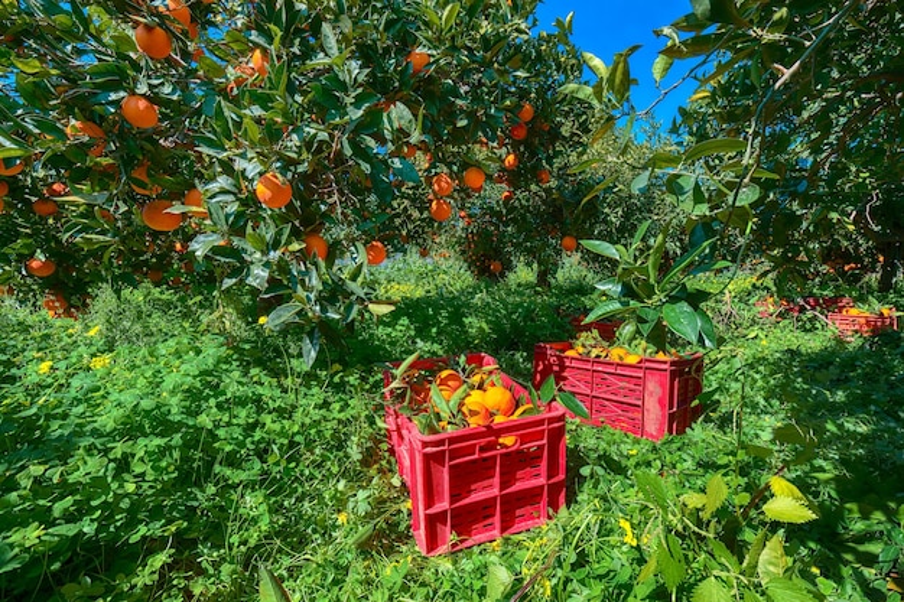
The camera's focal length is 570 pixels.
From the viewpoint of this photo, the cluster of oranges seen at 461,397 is 4 feet away.
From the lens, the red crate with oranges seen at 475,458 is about 4 feet away.
